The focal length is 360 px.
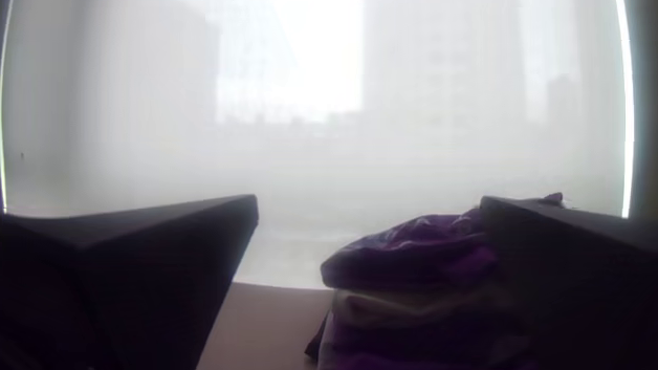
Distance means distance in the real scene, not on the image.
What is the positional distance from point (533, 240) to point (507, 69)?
680mm

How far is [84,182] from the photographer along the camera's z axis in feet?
2.660

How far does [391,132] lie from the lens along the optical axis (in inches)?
26.89

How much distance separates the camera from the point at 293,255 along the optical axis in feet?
2.435

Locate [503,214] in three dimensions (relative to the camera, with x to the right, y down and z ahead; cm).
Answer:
(4.6, 0.9, 8.9)

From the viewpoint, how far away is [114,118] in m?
0.771

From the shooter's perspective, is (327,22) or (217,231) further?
(327,22)

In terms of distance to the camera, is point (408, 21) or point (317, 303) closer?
point (317, 303)

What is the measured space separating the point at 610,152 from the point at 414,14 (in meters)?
0.537

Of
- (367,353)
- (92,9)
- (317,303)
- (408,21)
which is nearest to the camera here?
(367,353)

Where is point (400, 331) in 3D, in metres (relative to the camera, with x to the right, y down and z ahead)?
(0.068, 0.154, 0.345)

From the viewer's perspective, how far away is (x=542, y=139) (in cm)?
64.0

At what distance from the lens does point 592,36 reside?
0.584 m

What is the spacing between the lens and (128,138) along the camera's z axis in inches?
30.35

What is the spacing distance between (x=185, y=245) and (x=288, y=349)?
16.06 inches

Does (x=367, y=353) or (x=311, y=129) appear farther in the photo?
(x=311, y=129)

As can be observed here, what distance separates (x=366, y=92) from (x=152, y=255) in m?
0.652

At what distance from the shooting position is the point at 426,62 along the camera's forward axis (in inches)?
25.69

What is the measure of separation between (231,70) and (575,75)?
0.740 m

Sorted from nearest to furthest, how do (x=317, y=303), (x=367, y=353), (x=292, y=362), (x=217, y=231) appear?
(x=217, y=231), (x=367, y=353), (x=292, y=362), (x=317, y=303)

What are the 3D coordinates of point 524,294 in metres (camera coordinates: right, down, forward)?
(0.047, 0.030, 0.078)

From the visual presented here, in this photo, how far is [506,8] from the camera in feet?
1.999

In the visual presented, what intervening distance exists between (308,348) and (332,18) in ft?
1.937
